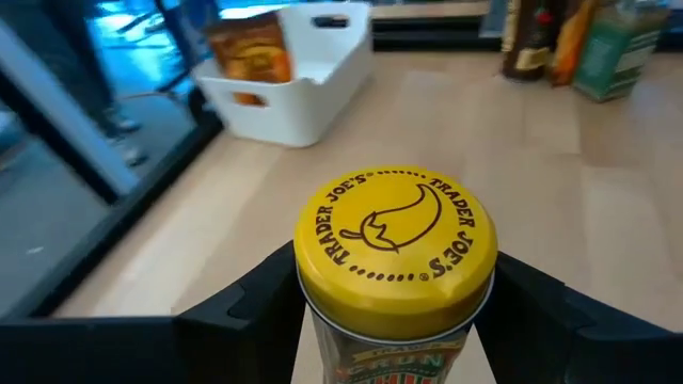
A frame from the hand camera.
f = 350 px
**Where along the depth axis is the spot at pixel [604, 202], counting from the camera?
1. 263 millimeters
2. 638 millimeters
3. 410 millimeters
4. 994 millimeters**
1

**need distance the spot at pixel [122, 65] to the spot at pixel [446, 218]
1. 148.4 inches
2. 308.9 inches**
1

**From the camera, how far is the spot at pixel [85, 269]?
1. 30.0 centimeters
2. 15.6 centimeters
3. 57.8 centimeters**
1

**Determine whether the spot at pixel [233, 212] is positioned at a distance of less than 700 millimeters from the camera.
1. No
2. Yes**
2

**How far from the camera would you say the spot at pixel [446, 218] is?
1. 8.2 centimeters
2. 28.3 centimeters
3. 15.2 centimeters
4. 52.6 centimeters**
1

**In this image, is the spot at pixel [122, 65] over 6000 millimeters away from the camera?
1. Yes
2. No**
2

